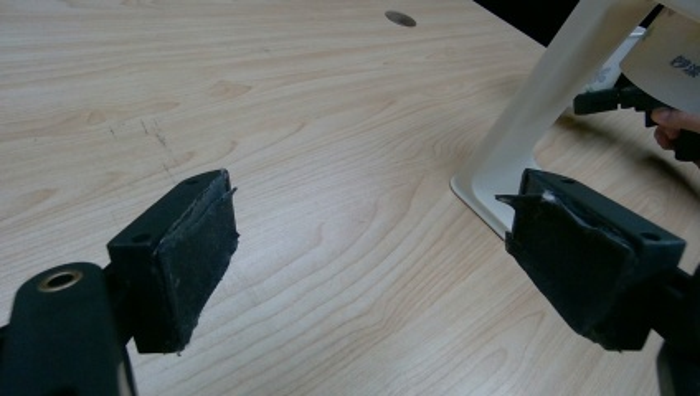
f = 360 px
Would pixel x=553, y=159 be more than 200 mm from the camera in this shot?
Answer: Yes
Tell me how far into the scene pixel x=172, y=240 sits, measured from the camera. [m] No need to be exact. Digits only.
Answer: 0.07
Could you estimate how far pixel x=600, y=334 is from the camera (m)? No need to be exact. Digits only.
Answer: 0.08
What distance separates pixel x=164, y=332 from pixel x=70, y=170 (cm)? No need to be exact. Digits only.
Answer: 21
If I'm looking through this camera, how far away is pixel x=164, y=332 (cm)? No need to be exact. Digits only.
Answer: 7
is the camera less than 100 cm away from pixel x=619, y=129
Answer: Yes
